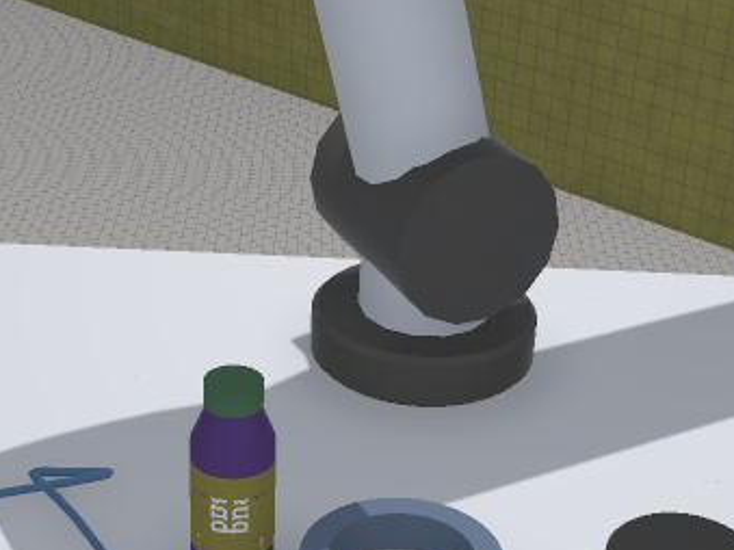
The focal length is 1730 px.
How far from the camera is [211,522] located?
2.869 feet

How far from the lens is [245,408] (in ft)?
2.791

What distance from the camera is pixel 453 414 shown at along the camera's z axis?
3.439ft

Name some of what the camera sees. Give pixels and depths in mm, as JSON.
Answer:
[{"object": "bottle", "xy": [232, 479], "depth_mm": 860}]

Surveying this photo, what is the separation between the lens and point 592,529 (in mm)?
947

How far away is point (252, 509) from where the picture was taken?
0.872 meters

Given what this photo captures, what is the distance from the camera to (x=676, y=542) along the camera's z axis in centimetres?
76.8
